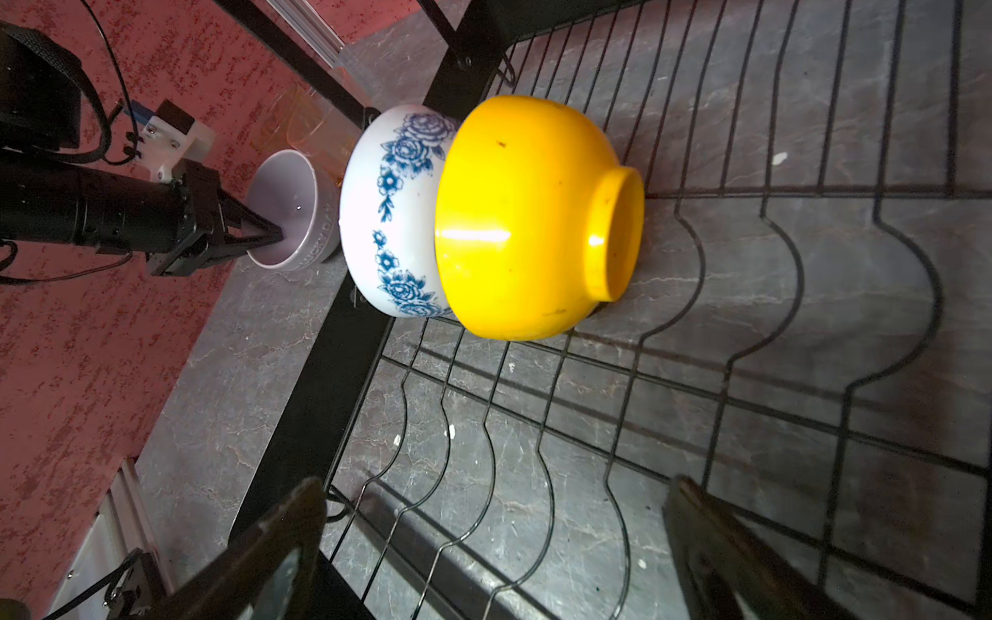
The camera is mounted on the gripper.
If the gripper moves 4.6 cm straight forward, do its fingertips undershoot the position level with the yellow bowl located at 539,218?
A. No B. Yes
B
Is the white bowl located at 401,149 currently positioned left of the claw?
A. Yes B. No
A
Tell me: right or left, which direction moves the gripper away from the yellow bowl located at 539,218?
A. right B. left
B
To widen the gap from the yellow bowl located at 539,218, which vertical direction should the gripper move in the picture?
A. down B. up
A
